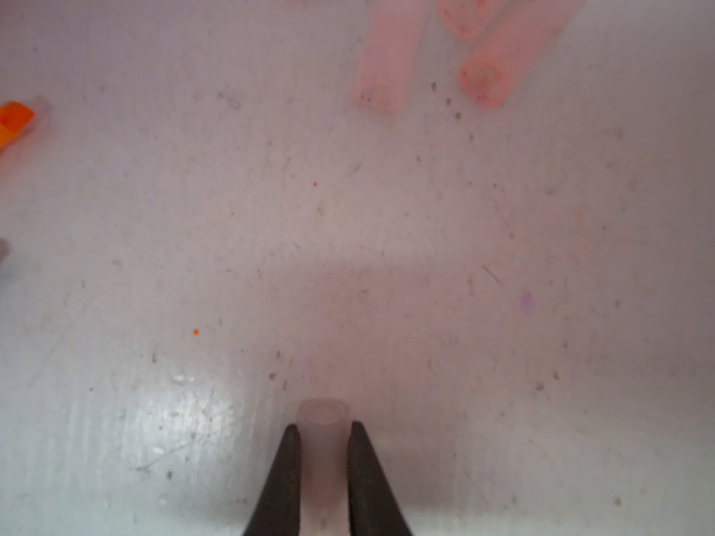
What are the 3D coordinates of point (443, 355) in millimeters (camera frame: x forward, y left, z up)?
(103, -27, -26)

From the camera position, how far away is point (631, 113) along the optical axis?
10.8 centimetres

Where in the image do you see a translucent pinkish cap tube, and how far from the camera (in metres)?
[323, 412], 0.097 metres

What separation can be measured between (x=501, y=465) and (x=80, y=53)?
0.180m

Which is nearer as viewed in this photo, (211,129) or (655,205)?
(211,129)

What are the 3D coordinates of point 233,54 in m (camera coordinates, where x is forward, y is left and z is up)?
(0.089, 0.038, 0.061)

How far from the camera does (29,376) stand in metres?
0.084

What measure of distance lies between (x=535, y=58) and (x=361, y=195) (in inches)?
2.60

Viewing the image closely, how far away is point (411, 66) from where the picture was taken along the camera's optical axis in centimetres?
9.7

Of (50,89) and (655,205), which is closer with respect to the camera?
(50,89)

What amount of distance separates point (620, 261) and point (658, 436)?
5.5 cm

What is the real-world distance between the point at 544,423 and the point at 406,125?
100mm

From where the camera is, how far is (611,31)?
105 mm

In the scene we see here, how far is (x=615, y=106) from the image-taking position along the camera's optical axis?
4.20 inches

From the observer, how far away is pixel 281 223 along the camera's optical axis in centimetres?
9.3

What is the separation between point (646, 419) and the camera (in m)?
0.113

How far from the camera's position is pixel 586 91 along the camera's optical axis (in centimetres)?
10.5
